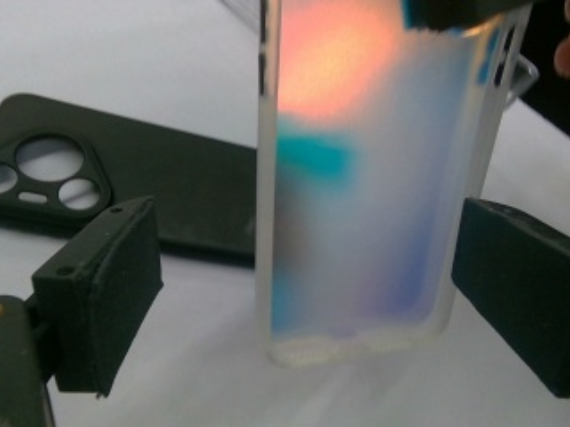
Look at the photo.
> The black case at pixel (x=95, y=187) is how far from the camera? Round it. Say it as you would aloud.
Eighteen centimetres
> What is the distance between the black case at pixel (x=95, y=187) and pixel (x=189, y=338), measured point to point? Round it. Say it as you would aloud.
Eight centimetres
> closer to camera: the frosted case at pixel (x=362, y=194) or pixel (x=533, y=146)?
The frosted case at pixel (x=362, y=194)
